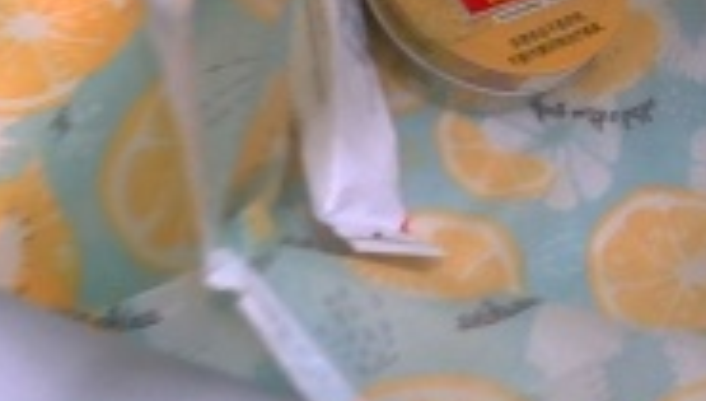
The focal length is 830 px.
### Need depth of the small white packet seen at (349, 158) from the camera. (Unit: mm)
193 millimeters

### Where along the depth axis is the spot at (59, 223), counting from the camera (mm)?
174 millimeters

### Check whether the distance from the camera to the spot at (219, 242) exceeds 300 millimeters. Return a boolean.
False

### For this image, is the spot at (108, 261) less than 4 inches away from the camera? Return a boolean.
False

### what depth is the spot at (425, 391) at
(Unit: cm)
15.9 centimeters

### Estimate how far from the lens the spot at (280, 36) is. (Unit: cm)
13.8 centimeters

